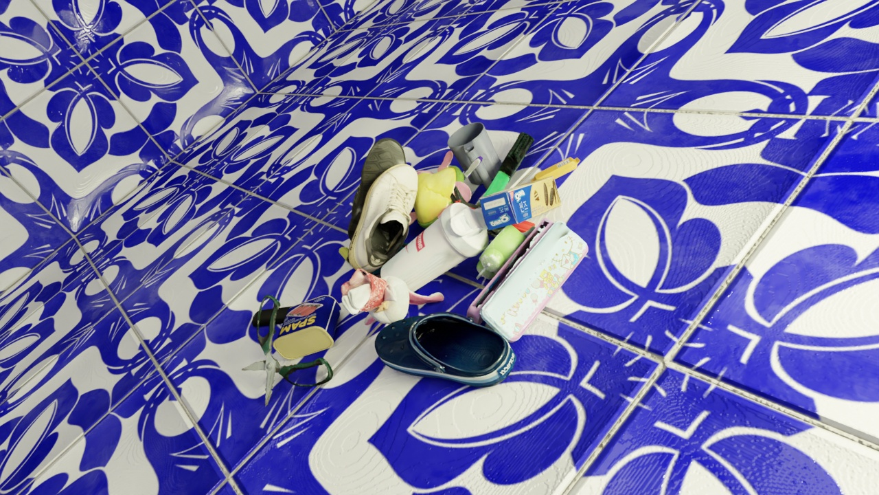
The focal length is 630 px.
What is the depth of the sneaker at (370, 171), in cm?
136.9
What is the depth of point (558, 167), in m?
1.196
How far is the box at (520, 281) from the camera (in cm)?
99.1
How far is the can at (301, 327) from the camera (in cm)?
119.0
